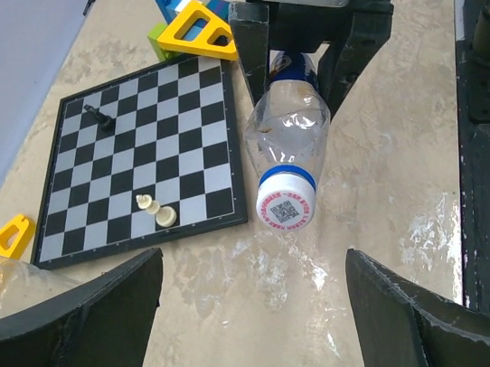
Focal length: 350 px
**Question:** Compared to the chessboard at (171, 150), is the blue label at (291, 66) more to the left or to the right in this photo?
**Answer:** Right.

**Question:** Starting at the chessboard at (171, 150) in the picture, would you move down or up to reach the blue label at (291, 66)?
**Answer:** Up.

**Question:** Does the gripper move toward the white cap at (286, 198) when it travels right? Answer yes or no.
**Answer:** Yes.

**Question:** fingertips past the chessboard at (171, 150) after moving the gripper 0.16 m forward? Answer yes or no.
**Answer:** No.

**Question:** The chessboard at (171, 150) stays put while the white cap at (286, 198) is moved to it. Is that move closer to the camera or farther from the camera?
**Answer:** Farther.

**Question:** Against the chessboard at (171, 150), is the blue label at (291, 66) nearer to or farther from the camera? Reply closer or farther.
**Answer:** Closer.

**Question:** To get to the white cap at (286, 198), what vertical direction in the photo does the blue label at (291, 66) need to move in?
**Answer:** Down.

